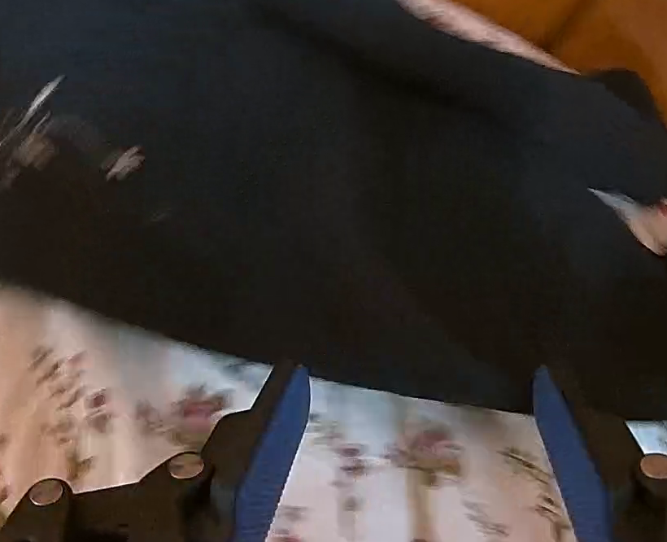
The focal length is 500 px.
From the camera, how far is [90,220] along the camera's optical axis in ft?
0.567

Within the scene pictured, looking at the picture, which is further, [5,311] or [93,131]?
[93,131]

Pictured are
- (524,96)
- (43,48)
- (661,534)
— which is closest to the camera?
(661,534)

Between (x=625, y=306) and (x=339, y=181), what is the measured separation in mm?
172

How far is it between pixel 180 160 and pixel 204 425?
11.0 cm

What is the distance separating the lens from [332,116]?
0.787 ft

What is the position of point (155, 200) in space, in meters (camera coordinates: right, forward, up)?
(-0.071, 0.187, 0.026)

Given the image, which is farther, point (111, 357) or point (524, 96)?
point (524, 96)

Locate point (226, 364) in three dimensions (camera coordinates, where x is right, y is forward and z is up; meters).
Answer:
(-0.038, 0.168, -0.032)

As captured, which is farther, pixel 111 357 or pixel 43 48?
pixel 43 48

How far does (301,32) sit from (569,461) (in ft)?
0.838

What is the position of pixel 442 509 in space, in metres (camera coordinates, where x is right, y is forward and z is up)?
(0.037, 0.168, -0.090)

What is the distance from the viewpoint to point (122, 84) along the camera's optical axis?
8.40 inches

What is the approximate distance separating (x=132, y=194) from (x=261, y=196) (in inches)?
2.13

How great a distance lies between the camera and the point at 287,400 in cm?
10.2

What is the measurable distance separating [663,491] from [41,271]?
0.607ft

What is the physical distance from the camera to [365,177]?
0.749ft

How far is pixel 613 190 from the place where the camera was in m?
0.314

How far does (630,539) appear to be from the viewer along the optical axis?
0.059 m

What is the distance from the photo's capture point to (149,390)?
0.153 metres

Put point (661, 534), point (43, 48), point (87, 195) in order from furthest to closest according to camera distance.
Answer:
point (43, 48) > point (87, 195) > point (661, 534)

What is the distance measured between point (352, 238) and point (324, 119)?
69 mm

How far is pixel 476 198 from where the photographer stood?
0.247 metres
